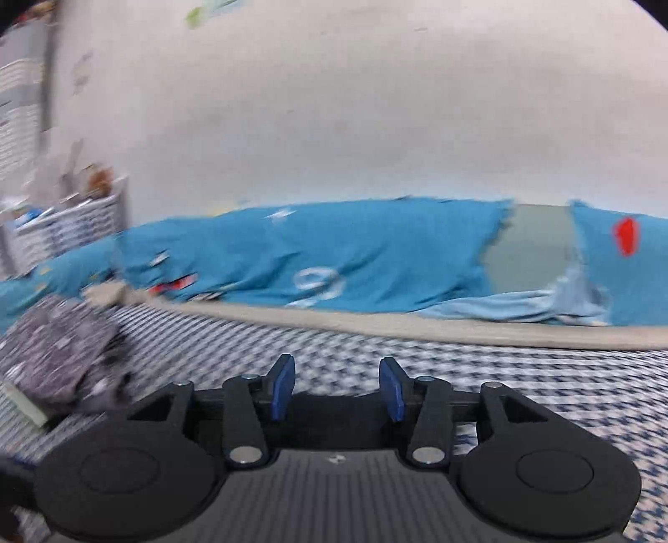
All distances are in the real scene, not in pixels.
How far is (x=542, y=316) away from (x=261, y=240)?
43.5cm

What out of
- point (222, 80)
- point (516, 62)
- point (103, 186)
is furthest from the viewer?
point (103, 186)

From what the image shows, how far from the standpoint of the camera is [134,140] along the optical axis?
665 mm

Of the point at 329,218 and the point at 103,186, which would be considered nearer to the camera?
the point at 329,218

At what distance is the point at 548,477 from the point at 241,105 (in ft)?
2.21

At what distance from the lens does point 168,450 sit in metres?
0.05

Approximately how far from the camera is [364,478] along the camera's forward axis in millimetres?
50

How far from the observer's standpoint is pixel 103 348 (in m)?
0.34

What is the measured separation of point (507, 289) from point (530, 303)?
3.7cm

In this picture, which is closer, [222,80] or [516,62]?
[516,62]

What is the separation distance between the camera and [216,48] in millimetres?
492

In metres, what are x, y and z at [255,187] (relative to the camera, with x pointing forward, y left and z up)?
(0.579, 0.159, 0.204)

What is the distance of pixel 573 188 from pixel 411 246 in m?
0.29

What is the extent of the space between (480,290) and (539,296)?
8.3 cm

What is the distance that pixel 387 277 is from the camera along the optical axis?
427 mm

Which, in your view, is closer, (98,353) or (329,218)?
(98,353)

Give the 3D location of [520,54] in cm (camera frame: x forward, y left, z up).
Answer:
(31.6, -29.1, 37.2)

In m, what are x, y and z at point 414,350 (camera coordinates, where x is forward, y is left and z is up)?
(0.368, -0.096, -0.073)

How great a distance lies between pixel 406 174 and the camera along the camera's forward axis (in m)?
0.47

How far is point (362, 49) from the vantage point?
0.41 m

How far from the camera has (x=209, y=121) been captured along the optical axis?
563 mm

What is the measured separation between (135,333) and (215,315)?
16.7 centimetres

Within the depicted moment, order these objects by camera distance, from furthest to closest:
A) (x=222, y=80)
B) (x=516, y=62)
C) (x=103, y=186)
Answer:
(x=103, y=186)
(x=222, y=80)
(x=516, y=62)
